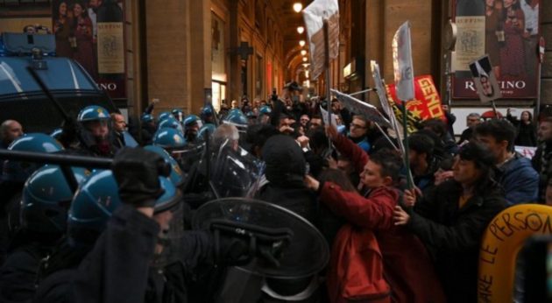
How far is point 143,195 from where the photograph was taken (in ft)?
4.29

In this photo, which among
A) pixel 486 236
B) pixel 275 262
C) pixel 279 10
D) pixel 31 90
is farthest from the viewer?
pixel 279 10

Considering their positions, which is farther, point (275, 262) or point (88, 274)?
point (275, 262)

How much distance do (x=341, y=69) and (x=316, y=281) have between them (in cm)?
2845

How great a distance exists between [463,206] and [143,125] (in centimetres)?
833

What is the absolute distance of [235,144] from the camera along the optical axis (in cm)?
404

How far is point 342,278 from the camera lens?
2.74 m

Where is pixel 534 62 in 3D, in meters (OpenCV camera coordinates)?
(6.57, -2.26, 12.55)

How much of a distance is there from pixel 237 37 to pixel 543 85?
14812 millimetres

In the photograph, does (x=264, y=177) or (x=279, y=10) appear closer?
(x=264, y=177)

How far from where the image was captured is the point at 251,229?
2.15 meters

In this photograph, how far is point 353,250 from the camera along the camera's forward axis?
2.78 metres

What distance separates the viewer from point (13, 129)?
17.5 ft

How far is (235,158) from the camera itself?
3480 millimetres

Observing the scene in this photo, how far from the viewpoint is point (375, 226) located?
2836 millimetres

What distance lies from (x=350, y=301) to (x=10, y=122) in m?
4.37

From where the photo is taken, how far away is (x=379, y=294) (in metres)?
2.71

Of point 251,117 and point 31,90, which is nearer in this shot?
point 31,90

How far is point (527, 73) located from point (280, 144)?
39.0 ft

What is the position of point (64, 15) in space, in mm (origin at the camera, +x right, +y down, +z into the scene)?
(-6052, -3897, 14102)

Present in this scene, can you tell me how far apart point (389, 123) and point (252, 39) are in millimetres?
27137

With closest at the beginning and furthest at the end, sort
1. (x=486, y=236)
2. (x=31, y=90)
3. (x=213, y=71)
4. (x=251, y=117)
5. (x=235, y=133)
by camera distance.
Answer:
(x=486, y=236)
(x=235, y=133)
(x=31, y=90)
(x=251, y=117)
(x=213, y=71)

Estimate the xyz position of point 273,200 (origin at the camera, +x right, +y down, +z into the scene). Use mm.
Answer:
(-12, 277, 2805)
